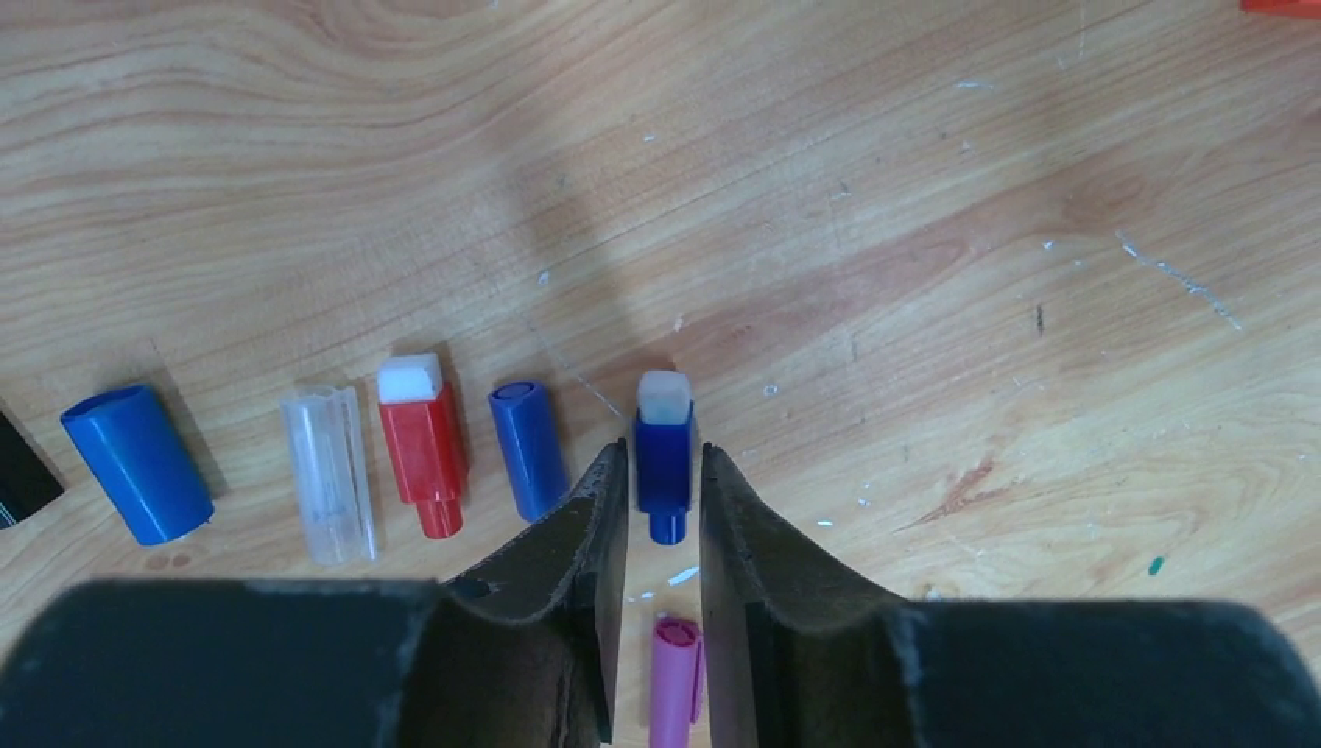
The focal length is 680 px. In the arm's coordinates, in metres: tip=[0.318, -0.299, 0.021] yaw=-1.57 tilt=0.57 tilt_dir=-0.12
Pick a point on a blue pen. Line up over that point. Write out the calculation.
Blue pen: at (667, 424)
Spot straight below the gripper: (666, 459)
Error right in the image ≈ 0.000 m
Error up in the image ≈ 0.012 m
Image right, in the arm's axes = (cos(yaw), sin(yaw)) = (cos(-1.57), sin(-1.57)) = (0.001, -1.000)
Image up, in the arm's axes = (-sin(yaw), cos(yaw)) = (1.000, 0.001)
Move = error right × image right + error up × image up = 0.000 × (0.001, -1.000) + 0.012 × (1.000, 0.001) = (0.012, 0.000) m
Target = tip + move = (0.318, -0.299) + (0.012, 0.000) = (0.330, -0.299) m
Length of the move = √(0.012² + 0.000²) = 0.012 m
Lined up before moving (within 0.02 m)? 0.012 < 0.02, so yes
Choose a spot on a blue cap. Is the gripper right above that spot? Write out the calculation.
Blue cap: at (117, 424)
Spot straight below the gripper: (666, 459)
Error right in the image ≈ -0.108 m
Error up in the image ≈ 0.013 m
Image right, in the arm's axes = (cos(yaw), sin(yaw)) = (cos(-1.57), sin(-1.57)) = (0.001, -1.000)
Image up, in the arm's axes = (-sin(yaw), cos(yaw)) = (1.000, 0.001)
Move = error right × image right + error up × image up = -0.108 × (0.001, -1.000) + 0.013 × (1.000, 0.001) = (0.013, 0.108) m
Target = tip + move = (0.318, -0.299) + (0.013, 0.108) = (0.331, -0.191) m
Length of the move = √(0.013² + 0.108²) = 0.109 m
Lined up (within 0.02 m)? 0.109 ≥ 0.02, so no
